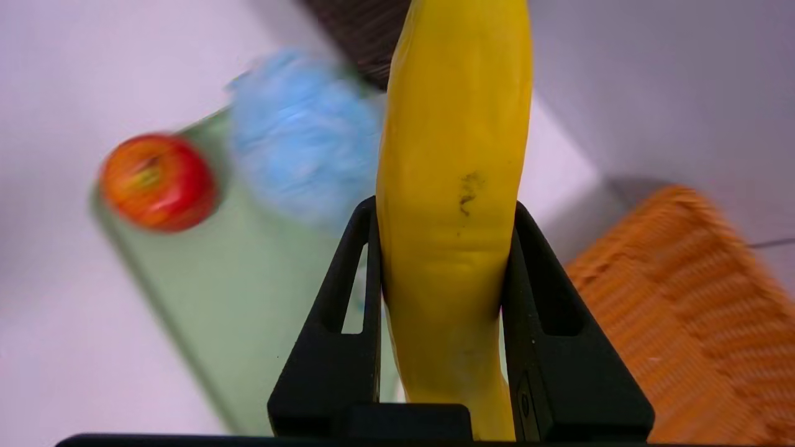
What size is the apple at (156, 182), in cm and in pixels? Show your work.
Actual size ≈ 7.8 cm
Opposite edges: (131, 138), (184, 230)
Size in the image = √((184 − 131)² + (230 − 138)²) = 106 px
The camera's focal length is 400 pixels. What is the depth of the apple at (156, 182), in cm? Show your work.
Distance = focal length × actual size ÷ size in the image = 400 × 7.8 ÷ 106 = 29.4 cm
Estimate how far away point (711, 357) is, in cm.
39.4
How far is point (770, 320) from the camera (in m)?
0.341
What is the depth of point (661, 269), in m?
0.390
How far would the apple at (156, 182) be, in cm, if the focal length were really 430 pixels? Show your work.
Distance = focal length × actual size ÷ size in the image = 430 × 7.8 ÷ 106 = 31.6 cm
